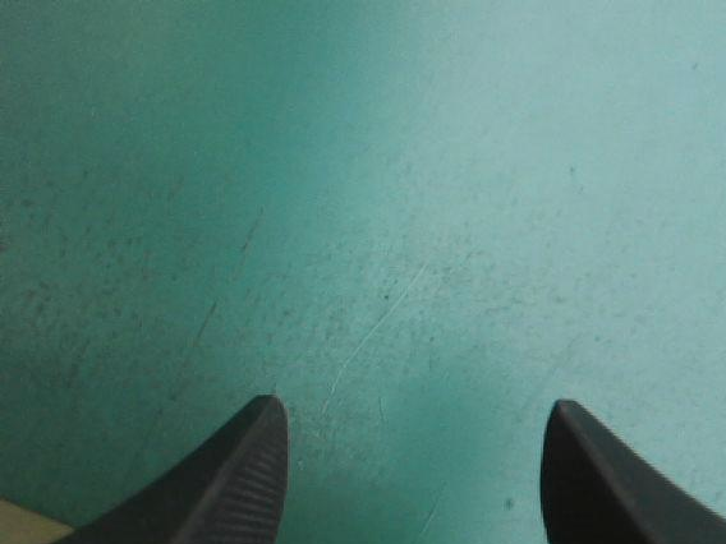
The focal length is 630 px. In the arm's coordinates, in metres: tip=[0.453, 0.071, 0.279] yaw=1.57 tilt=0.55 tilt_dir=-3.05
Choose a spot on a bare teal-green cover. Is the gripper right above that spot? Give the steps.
Bare teal-green cover: pixel (447, 192)
Going straight down, the gripper lands at: (427, 414)
Error right in the image ≈ 0.009 m
Error up in the image ≈ 0.113 m
Image right, in the arm's axes = (cos(yaw), sin(yaw)) = (cos(1.57), sin(1.57)) = (0.001, 1.000)
Image up, in the arm's axes = (-sin(yaw), cos(yaw)) = (-1.000, 0.001)
Move = error right × image right + error up × image up = 0.009 × (0.001, 1.000) + 0.113 × (-1.000, 0.001) = (-0.113, 0.009) m
Goal = tip + move = (0.453, 0.071) + (-0.113, 0.009) = (0.340, 0.080) m
Length of the move = √((-0.113)² + 0.009²) = 0.113 m
Lined up (within 0.02 m)? 0.113 ≥ 0.02, so no
